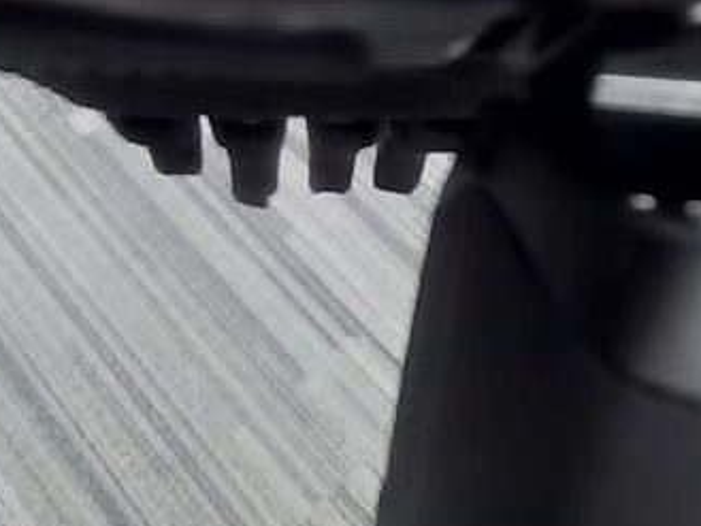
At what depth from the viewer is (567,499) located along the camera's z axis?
5.1 cm

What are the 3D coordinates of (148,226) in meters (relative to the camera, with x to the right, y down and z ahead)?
(-0.201, -0.034, 0.614)

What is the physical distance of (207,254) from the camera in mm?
619

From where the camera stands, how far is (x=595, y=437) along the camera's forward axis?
4.8 cm

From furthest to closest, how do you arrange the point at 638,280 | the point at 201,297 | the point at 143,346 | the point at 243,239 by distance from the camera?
the point at 243,239 > the point at 201,297 > the point at 143,346 > the point at 638,280

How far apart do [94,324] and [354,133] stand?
0.527 meters

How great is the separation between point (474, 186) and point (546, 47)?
0.041 ft

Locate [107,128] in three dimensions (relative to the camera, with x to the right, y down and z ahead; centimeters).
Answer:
(-26.1, -14.3, 65.5)

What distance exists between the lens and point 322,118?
0.067 meters

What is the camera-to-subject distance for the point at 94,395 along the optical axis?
52.3 centimetres

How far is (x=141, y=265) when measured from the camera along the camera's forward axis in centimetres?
59.2

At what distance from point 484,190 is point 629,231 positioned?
0.011m

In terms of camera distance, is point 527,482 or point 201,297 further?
point 201,297

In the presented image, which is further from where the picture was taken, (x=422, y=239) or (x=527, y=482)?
(x=422, y=239)

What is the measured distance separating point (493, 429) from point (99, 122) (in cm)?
68.6

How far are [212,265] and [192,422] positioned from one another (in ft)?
0.504

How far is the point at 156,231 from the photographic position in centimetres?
61.5

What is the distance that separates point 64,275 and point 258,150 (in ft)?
1.709

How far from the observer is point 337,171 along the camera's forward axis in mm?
109

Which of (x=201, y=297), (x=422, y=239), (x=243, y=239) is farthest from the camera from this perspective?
(x=422, y=239)

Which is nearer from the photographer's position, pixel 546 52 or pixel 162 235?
pixel 546 52

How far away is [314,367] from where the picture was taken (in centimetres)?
59.7

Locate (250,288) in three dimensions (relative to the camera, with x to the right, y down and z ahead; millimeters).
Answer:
(-98, 27, 615)
